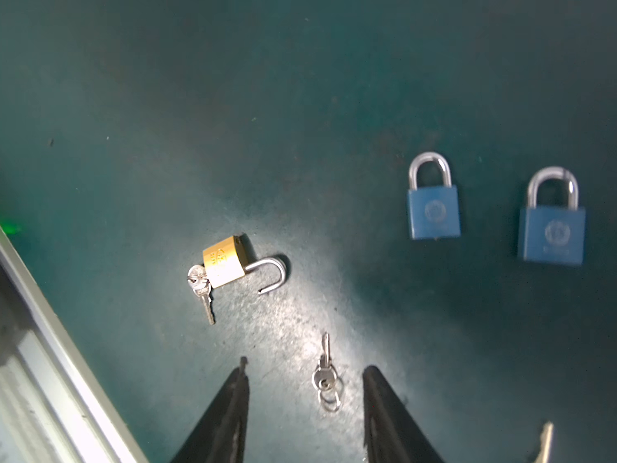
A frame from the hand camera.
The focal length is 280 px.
> Which way, left or right in the camera's view, would the blue metal padlock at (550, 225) move if kicked on the side turned toward the key at (199, 283)?
right
> After exchanging the two side halves of this picture, would the right half contain the blue metal padlock?
no
